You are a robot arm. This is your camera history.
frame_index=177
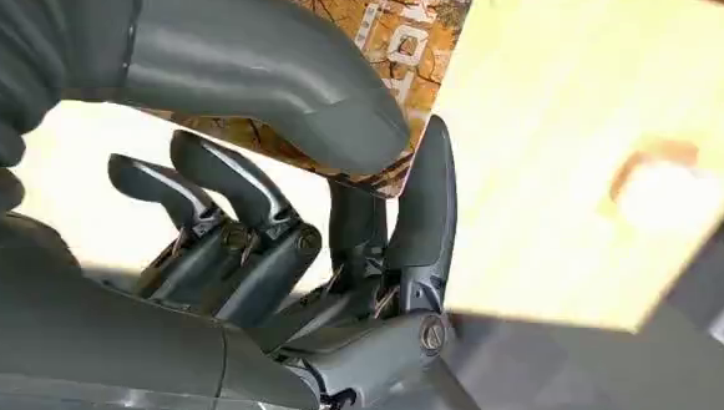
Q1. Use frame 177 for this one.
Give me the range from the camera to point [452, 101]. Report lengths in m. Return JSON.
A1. {"estimate_m": 0.250}

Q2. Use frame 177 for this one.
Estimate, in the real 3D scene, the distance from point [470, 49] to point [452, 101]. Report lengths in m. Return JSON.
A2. {"estimate_m": 0.025}

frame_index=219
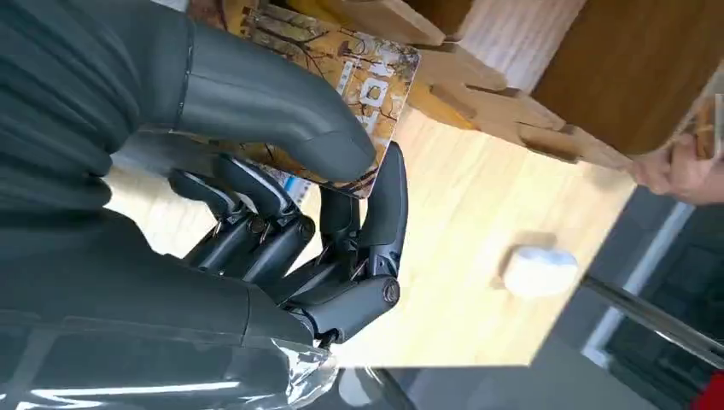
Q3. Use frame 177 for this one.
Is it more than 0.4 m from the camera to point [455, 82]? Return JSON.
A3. {"estimate": false}

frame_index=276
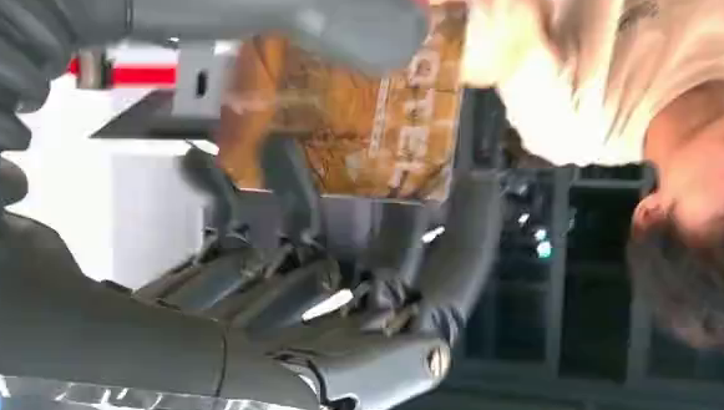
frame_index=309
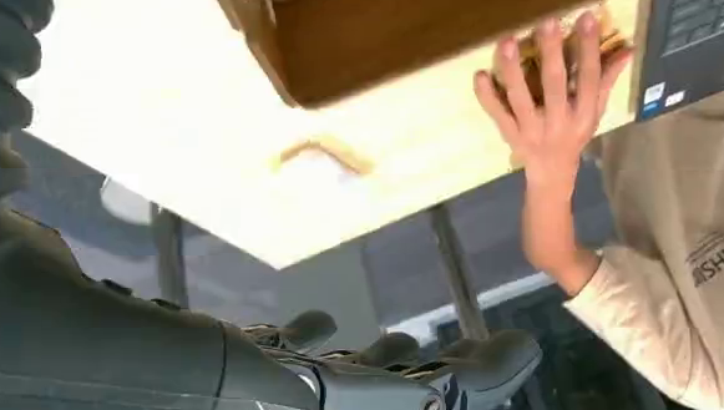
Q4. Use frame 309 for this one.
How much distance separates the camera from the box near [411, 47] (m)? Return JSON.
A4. {"estimate_m": 0.200}

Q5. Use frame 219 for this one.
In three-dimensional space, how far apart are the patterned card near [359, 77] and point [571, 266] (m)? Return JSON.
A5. {"estimate_m": 0.347}

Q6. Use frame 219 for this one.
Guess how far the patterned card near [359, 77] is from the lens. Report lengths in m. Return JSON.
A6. {"estimate_m": 0.125}

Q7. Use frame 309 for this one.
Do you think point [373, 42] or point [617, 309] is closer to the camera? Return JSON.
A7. {"estimate": "point [373, 42]"}

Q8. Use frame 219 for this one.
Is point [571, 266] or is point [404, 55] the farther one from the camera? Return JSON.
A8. {"estimate": "point [571, 266]"}

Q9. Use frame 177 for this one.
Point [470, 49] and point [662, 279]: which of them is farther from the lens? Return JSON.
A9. {"estimate": "point [662, 279]"}

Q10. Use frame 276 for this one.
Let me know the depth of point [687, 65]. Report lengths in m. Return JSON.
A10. {"estimate_m": 0.597}

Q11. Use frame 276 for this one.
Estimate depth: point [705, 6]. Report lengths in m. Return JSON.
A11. {"estimate_m": 0.585}

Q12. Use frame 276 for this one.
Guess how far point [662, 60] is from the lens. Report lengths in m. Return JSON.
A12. {"estimate_m": 0.604}

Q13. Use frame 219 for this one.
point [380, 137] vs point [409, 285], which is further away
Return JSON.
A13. {"estimate": "point [409, 285]"}

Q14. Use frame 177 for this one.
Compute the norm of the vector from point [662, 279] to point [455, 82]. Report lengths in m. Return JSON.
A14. {"estimate_m": 0.338}

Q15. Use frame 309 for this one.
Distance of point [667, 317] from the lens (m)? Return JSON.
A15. {"estimate_m": 0.614}

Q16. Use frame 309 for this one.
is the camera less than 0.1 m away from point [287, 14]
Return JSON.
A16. {"estimate": false}

